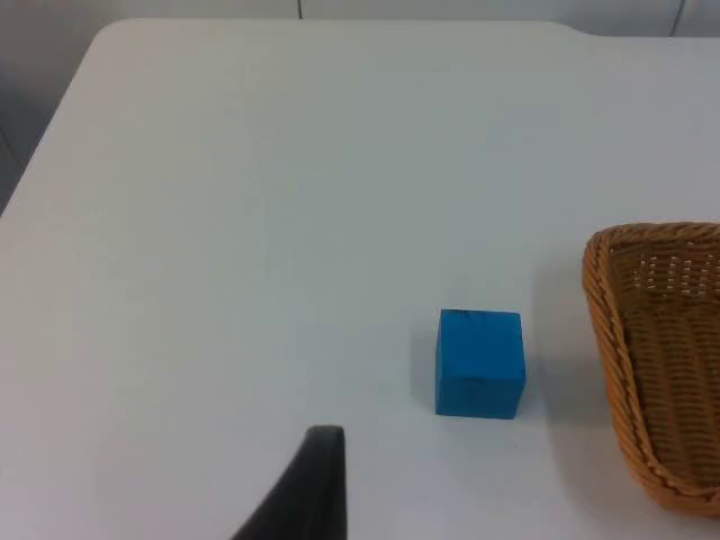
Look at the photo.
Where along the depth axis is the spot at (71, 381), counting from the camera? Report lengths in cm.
I'd estimate 46.0 centimetres.
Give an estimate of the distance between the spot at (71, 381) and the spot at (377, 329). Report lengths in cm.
The distance is about 20.7 centimetres.
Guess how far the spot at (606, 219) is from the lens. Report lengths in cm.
Roughly 55.2 centimetres.
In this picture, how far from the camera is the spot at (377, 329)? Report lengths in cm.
Around 48.5 centimetres.
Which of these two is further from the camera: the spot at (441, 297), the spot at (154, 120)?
The spot at (154, 120) is further away.
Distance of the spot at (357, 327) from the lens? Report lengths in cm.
The camera is 48.6 centimetres from the spot at (357, 327).
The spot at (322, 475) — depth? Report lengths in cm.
It's about 9.7 centimetres away.
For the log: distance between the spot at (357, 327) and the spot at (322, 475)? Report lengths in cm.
Straight line: 38.9 centimetres.
